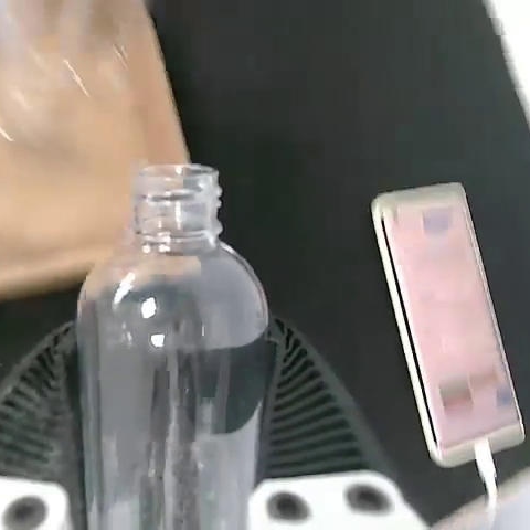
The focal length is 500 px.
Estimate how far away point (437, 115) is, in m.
0.350
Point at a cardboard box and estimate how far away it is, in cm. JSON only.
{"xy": [13, 220], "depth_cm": 26.4}
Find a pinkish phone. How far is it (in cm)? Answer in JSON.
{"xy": [443, 320], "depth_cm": 32.9}
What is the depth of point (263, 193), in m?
0.305
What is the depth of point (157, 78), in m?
0.261
